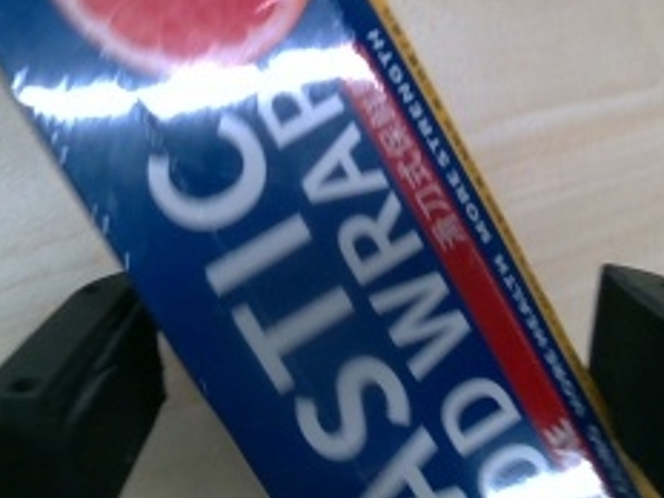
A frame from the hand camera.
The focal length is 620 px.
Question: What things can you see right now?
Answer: I see a plastic food wrap box on a pale wood-like surface, with black gripper fingers on either side.

Question: What's the depth to the spot at (204, 327)? No need to be exact. Tell me briefly.
Answer: The depth is 82 mm.

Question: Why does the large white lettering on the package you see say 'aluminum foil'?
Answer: It doesn't; it's for plastic food wrap.

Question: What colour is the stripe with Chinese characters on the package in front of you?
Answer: The stripe is red.

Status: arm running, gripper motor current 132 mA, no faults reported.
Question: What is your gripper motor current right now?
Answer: 132 mA

